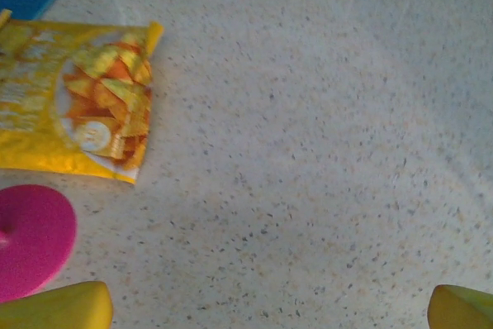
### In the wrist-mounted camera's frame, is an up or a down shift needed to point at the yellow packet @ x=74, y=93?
up

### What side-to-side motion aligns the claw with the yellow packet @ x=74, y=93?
128 mm to the left

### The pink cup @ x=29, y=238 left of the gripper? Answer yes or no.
yes

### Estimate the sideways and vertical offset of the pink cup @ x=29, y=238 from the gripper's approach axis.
141 mm to the left and 41 mm down

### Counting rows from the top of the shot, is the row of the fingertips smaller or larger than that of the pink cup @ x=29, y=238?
larger

